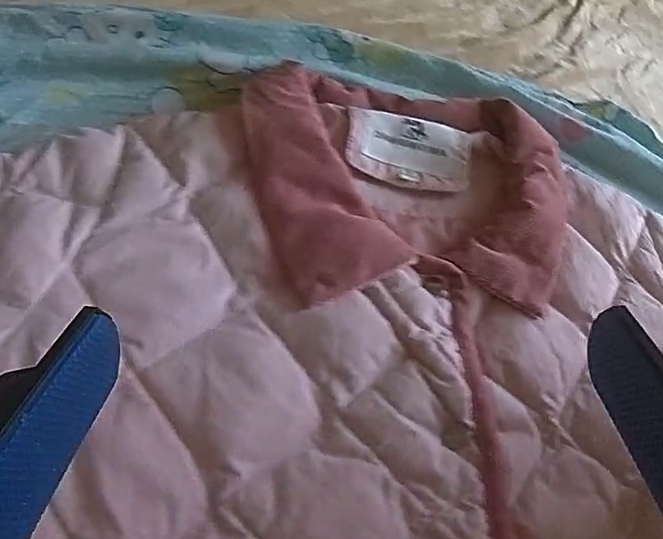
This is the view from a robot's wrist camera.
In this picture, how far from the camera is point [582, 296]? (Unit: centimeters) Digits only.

36.1

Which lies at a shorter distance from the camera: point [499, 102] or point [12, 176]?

point [12, 176]

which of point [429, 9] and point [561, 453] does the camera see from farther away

point [429, 9]

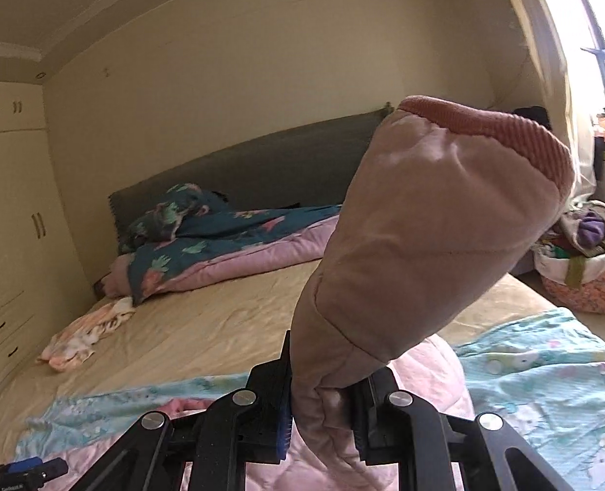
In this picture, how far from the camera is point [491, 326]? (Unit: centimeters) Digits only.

50.3

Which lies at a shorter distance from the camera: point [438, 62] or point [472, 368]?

point [472, 368]

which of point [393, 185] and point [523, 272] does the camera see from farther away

point [523, 272]

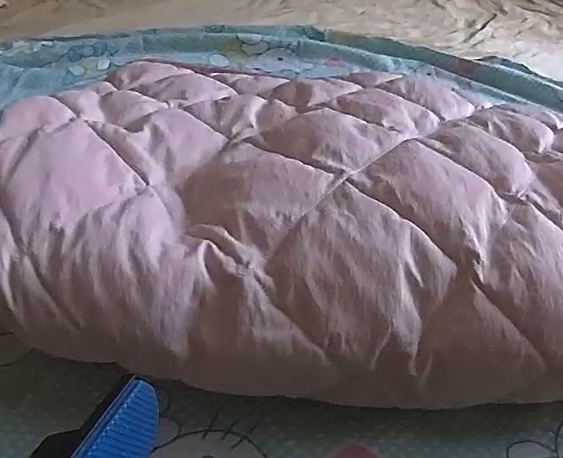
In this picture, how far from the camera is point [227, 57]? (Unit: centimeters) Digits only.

66.0

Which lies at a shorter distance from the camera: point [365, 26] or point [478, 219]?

point [478, 219]

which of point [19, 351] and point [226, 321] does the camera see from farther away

point [19, 351]

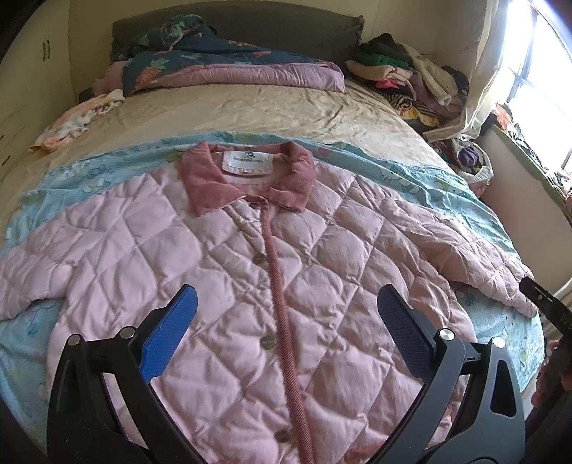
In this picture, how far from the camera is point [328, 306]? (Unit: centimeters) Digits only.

23.2

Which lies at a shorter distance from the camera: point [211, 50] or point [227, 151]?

point [227, 151]

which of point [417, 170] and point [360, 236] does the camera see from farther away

point [417, 170]

